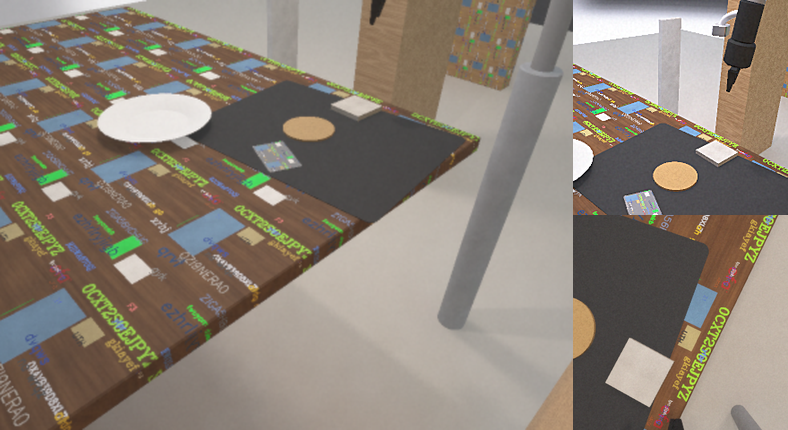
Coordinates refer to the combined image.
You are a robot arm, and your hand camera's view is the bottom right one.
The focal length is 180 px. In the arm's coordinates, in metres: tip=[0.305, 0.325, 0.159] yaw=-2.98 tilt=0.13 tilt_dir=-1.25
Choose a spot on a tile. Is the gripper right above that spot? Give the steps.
Tile: at (640, 372)
Spot straight below the gripper: (667, 377)
Gap right in the picture ≈ -0.036 m
Gap up in the picture ≈ 0.009 m
Picture right, in the arm's axes = (cos(yaw), sin(yaw)) = (cos(-2.98), sin(-2.98)) = (-0.987, -0.161)
Picture up, in the arm's axes = (-sin(yaw), cos(yaw)) = (0.161, -0.987)
Move = gap right * picture right + gap up * picture up = -0.036 * (-0.987, -0.161) + 0.009 * (0.161, -0.987) = (0.037, -0.003) m
Target = tip + move = (0.305, 0.325) + (0.037, -0.003) = (0.342, 0.322) m
Distance to move = sqrt(0.037^2 + (-0.003)^2) = 0.037 m
Lined up (within 0.02 m)? 0.037 >= 0.02, so no
